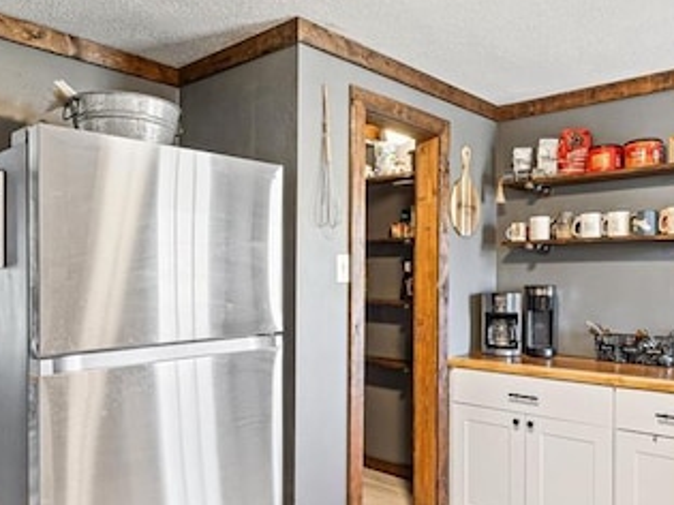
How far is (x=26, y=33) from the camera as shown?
233cm

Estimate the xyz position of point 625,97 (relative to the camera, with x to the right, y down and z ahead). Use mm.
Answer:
(1441, -768, 3066)

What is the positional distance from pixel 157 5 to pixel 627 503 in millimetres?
2721

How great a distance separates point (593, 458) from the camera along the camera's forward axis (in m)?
2.58

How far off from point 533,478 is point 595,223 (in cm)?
128

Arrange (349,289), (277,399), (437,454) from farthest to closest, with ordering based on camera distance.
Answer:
(437,454) → (349,289) → (277,399)

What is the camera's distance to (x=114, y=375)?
167cm

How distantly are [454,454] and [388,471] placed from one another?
41.8 inches

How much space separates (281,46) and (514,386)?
185cm

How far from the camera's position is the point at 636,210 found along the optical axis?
3021 mm

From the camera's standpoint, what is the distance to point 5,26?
227cm

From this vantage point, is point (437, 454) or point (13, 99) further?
point (437, 454)

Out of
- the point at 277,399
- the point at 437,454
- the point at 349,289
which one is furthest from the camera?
the point at 437,454

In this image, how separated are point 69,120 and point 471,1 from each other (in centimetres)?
148

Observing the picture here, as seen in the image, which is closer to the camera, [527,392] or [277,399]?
[277,399]

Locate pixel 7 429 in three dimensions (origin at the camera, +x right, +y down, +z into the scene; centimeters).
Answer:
(-95, 51, 167)

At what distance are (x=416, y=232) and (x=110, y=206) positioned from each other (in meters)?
1.81

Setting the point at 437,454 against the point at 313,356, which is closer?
the point at 313,356

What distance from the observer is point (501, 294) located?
3191 mm

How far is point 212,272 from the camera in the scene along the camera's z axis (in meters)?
1.94

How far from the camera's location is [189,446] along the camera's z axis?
6.03 ft

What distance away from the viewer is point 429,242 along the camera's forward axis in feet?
10.2

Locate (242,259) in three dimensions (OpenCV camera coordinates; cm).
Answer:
(-32, 3, 204)
